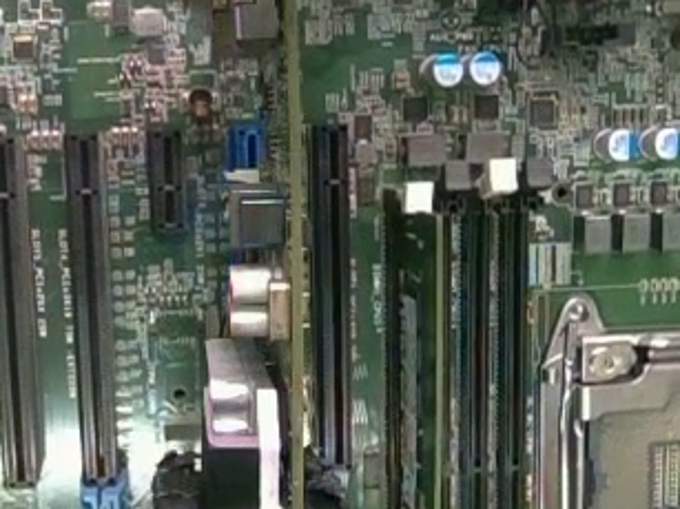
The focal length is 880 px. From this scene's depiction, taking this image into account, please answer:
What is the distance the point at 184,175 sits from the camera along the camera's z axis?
0.22 meters

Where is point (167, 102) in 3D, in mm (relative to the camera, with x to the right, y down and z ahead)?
(-44, -39, 217)

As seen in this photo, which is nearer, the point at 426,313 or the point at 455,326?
the point at 426,313

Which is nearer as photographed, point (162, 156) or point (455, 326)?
point (162, 156)

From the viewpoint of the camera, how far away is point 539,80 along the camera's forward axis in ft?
0.77

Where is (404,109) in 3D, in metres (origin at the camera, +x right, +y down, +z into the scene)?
(0.016, -0.037, 0.228)

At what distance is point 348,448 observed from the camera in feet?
0.77

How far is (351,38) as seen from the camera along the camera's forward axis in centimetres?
22.4

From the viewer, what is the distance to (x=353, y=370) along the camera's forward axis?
0.23 metres

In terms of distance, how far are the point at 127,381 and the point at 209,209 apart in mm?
50

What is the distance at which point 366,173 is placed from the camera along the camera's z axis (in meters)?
0.23

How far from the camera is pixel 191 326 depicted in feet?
0.74

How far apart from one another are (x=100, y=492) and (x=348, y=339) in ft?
0.24

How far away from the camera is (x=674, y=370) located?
0.816 ft

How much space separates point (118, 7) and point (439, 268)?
100mm

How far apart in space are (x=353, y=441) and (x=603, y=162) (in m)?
0.10

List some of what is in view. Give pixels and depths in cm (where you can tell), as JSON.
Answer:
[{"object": "motherboard", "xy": [52, 82], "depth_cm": 21.0}, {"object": "gpu", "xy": [242, 428]}]
